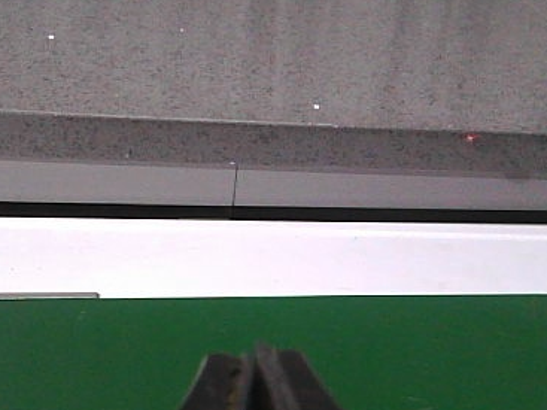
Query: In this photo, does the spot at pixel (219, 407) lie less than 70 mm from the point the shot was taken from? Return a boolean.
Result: False
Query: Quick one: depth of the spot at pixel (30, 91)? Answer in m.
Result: Depth: 0.578 m.
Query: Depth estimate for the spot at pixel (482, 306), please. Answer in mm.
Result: Around 459 mm.
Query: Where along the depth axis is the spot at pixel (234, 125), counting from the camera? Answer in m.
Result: It's 0.576 m away.
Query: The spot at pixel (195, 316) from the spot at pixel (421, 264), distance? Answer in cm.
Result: Around 24.6 cm.
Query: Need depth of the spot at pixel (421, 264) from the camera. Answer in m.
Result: 0.604 m, roughly.
